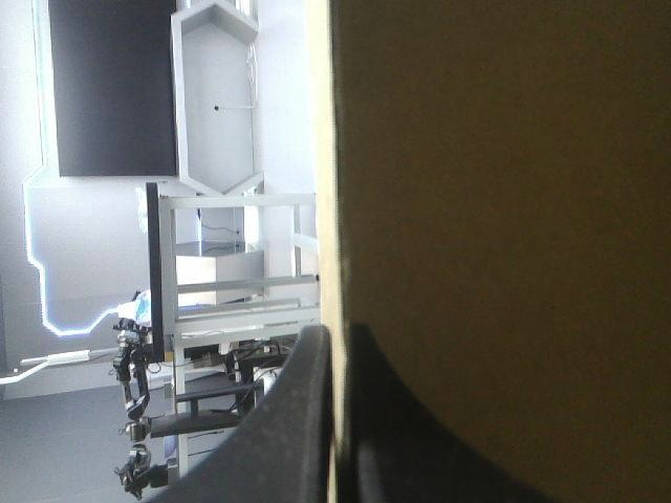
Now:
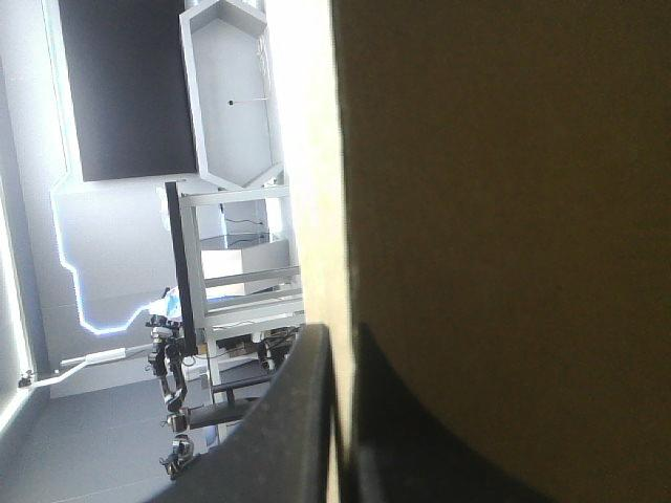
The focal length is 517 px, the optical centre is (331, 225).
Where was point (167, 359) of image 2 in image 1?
[131, 365]
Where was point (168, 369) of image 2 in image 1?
[132, 375]
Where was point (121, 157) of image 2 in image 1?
[100, 155]
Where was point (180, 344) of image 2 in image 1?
[147, 349]
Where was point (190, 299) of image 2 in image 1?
[161, 302]
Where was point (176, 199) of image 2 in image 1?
[156, 199]
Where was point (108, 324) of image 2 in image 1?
[72, 325]
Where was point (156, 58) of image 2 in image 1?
[145, 58]
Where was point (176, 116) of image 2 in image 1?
[160, 118]
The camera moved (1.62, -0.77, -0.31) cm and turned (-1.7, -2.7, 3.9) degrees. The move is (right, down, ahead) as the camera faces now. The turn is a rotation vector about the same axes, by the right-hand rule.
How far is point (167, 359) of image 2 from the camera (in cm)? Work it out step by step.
Same point in image 1: (131, 365)
Lens distortion: small
Corrected for the turn = (131, 365) rotated by (1.7, 2.7, -3.9) degrees = (169, 359)
Disparity in x = 169 - 167 = 2 px, too small to triangulate
Depth ≈ 265.4 cm
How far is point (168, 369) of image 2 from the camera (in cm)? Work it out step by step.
Same point in image 1: (132, 375)
Lens distortion: small
Corrected for the turn = (132, 375) rotated by (1.7, 2.7, -3.9) degrees = (171, 368)
Disparity in x = 171 - 168 = 3 px, too small to triangulate
Depth ≈ 274.8 cm
